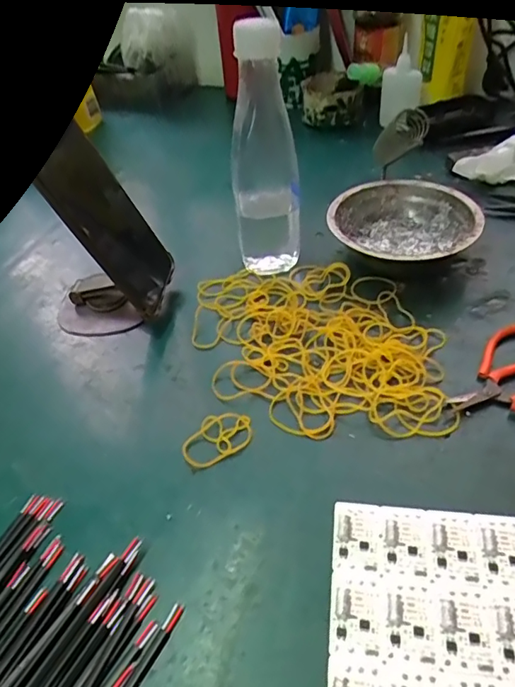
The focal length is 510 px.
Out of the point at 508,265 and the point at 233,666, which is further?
the point at 508,265

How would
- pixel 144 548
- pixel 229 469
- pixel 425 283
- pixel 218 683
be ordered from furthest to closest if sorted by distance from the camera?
pixel 425 283 > pixel 229 469 > pixel 144 548 > pixel 218 683

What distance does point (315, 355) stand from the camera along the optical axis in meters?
0.382

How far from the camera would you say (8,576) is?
0.281m

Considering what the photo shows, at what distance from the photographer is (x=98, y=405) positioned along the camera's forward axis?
1.216 ft

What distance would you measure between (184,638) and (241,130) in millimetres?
334

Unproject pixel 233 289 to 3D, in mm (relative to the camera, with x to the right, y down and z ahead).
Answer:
(-21, -47, 450)

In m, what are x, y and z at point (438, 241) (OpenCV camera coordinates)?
(0.158, -0.089, 0.451)

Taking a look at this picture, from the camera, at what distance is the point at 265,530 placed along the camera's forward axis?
0.965 feet

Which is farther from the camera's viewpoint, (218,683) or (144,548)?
(144,548)

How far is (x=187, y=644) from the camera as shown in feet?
0.833

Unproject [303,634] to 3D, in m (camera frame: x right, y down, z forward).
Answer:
(0.022, 0.143, 0.253)

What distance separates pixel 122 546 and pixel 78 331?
197mm

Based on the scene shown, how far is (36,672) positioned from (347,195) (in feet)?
1.341

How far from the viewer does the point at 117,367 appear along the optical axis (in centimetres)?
39.5

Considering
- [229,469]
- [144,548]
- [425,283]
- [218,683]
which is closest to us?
[218,683]

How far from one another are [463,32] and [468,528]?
537 millimetres

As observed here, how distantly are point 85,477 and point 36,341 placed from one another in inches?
5.82

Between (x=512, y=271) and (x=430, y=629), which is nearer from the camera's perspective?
(x=430, y=629)

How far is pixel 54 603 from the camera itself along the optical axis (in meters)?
0.268

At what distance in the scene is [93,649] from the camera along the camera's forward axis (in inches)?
9.88

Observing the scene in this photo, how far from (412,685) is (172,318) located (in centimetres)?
30.4

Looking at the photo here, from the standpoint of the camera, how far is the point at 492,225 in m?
0.463
